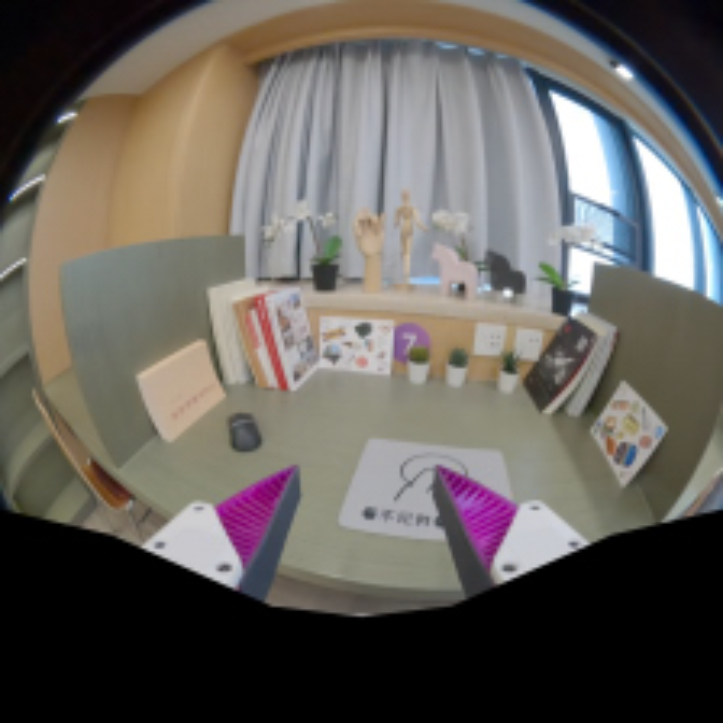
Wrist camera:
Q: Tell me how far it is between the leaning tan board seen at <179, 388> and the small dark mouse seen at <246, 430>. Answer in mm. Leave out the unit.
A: 192
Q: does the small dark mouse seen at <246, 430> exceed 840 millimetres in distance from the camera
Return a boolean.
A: False
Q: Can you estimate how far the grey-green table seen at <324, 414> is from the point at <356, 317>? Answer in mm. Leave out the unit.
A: 291
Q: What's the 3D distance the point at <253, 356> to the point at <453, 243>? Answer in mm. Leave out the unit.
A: 859
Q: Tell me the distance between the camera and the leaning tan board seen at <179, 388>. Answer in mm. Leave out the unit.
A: 504
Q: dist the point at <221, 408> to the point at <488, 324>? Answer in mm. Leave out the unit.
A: 698
